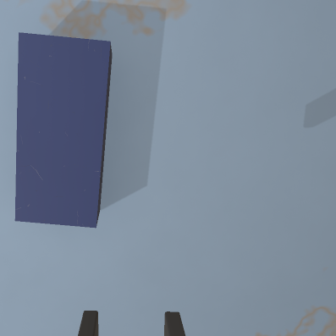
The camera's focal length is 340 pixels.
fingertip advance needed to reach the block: 98 mm.
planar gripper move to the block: 43 mm left; 72 mm up.
